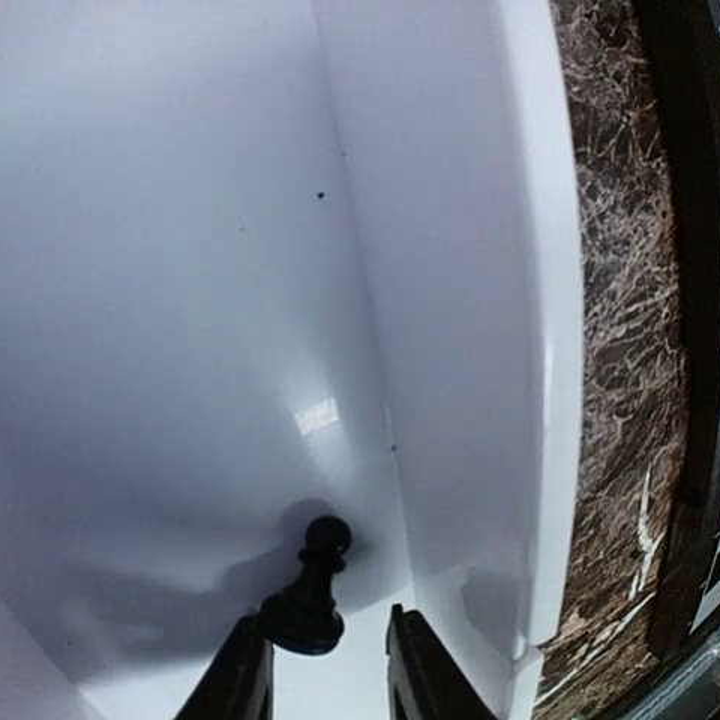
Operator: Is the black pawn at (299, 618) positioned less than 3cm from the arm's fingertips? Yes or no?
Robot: Yes
